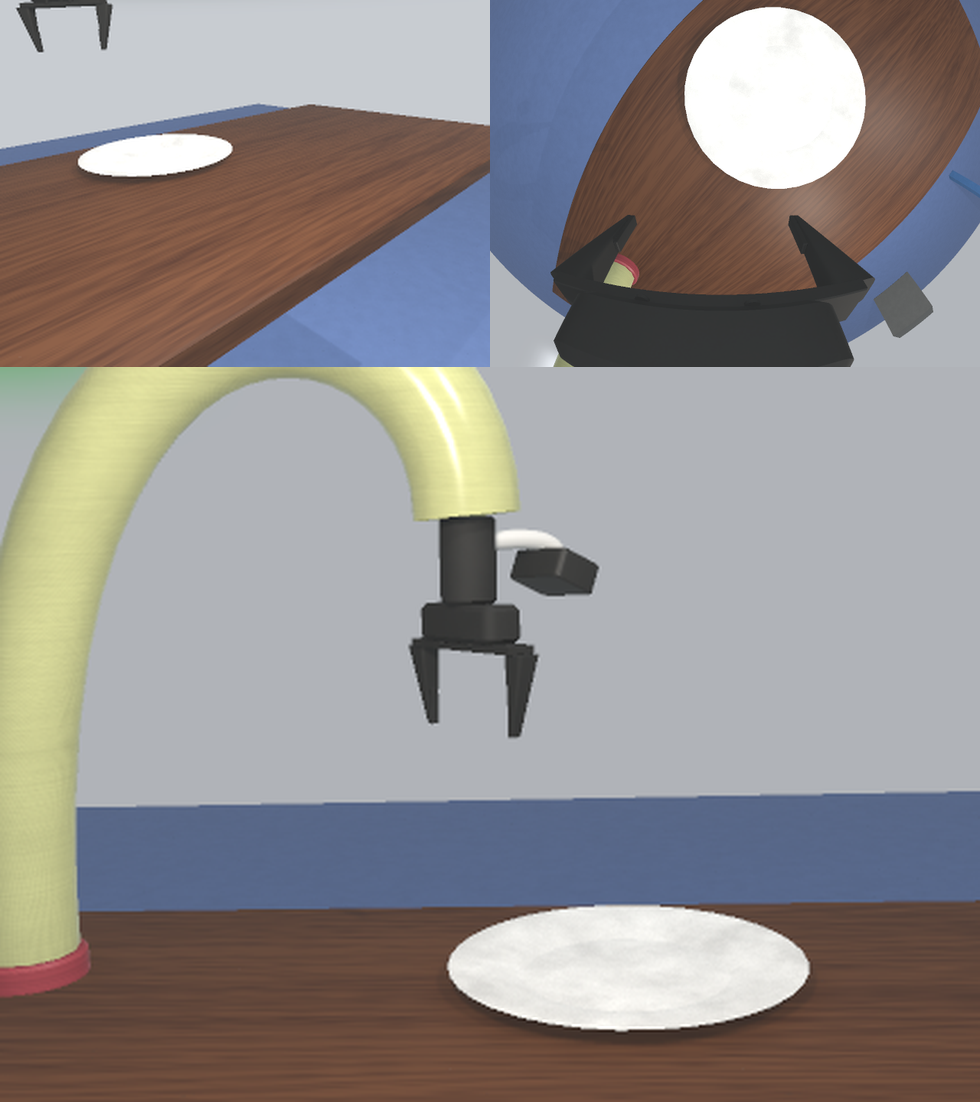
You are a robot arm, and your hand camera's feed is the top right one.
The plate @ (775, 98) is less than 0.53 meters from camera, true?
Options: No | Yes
Yes
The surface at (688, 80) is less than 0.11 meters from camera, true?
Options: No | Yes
No
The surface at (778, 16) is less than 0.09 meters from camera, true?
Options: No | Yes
No
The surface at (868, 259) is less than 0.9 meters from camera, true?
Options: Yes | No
No
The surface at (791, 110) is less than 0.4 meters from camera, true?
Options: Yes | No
Yes
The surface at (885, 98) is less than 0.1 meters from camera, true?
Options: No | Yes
No
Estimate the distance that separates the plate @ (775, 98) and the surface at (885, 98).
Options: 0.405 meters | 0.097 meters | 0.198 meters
0.198 meters
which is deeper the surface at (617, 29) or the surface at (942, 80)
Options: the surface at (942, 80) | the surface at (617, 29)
the surface at (617, 29)
